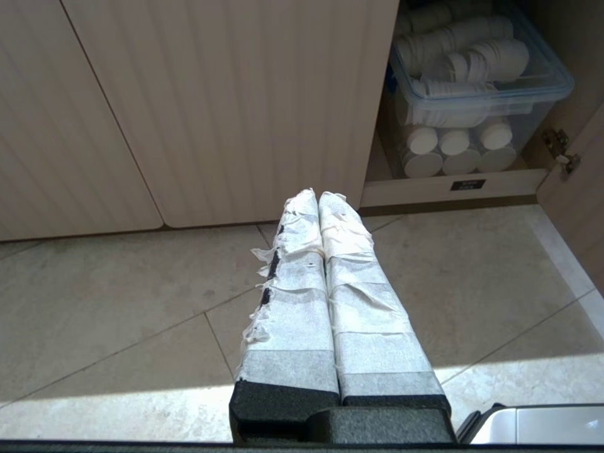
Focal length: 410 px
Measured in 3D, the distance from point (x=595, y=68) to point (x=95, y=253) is 1.067 m.
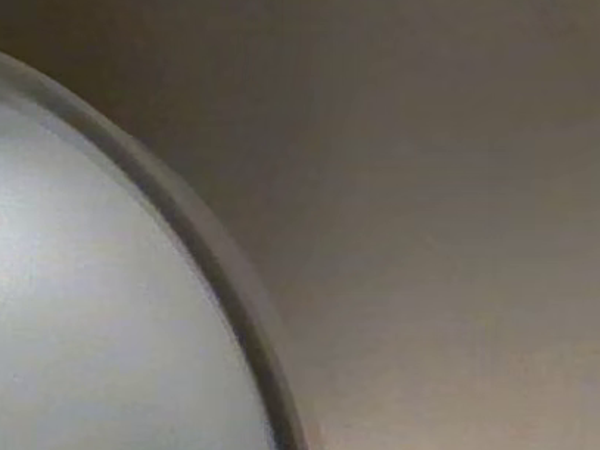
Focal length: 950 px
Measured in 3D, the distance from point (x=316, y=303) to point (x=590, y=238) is 0.046 m.
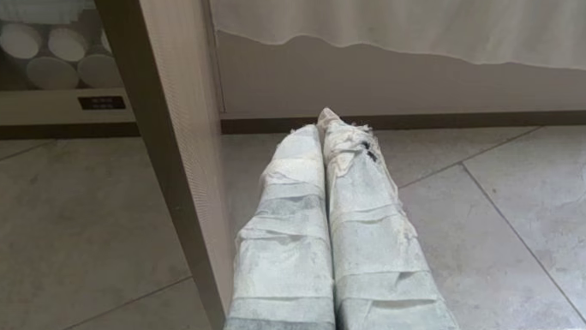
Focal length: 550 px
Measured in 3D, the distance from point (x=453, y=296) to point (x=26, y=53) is 0.745 m.
